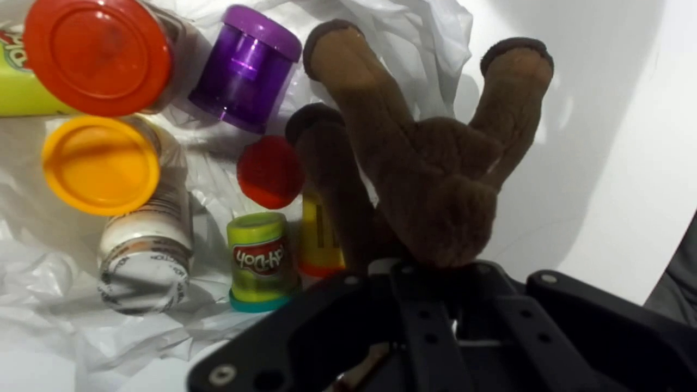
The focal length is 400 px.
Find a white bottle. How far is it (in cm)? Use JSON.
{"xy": [144, 273], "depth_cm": 19.2}
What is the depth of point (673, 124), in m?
0.365
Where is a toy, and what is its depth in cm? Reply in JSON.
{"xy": [392, 141], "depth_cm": 13.1}
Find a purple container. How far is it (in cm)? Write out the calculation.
Location: (244, 77)
Opposite edges: (210, 53), (287, 86)
Size in pixels = √((287 − 210)² + (86 − 53)²) = 84 px
Actual size ≈ 4.6 cm
Distance = focal length × actual size / size in pixels = 400 × 4.6 / 84 = 21.9 cm
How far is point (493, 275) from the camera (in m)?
0.125
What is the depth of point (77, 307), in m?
0.196
